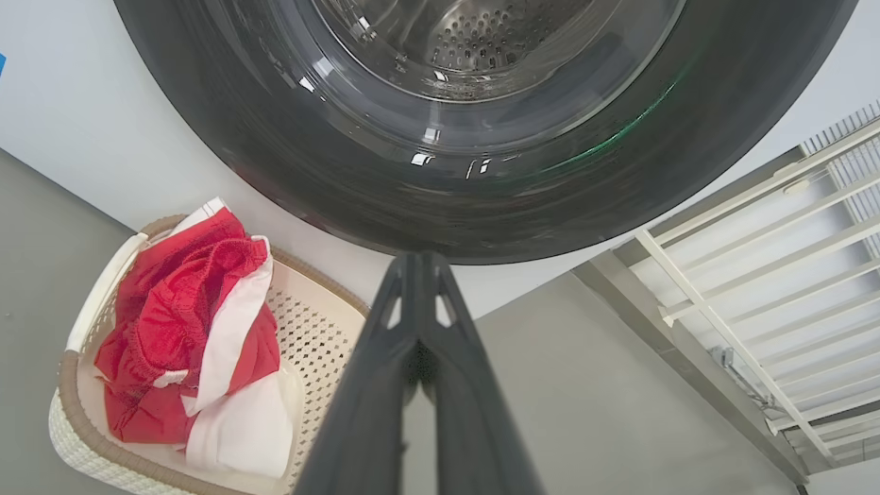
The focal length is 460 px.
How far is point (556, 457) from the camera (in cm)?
85.7
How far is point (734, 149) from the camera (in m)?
0.321
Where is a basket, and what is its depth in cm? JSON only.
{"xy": [324, 315], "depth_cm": 52.1}
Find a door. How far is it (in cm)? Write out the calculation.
Location: (756, 99)
Endpoints: (145, 63), (821, 63)
Apparent size = 821 − 145 = 676 px
Real size ≈ 45.7 cm
Distance from the camera = focal length × real size / apparent size = 460 × 45.7 / 676 = 31.1 cm
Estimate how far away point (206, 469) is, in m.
0.392
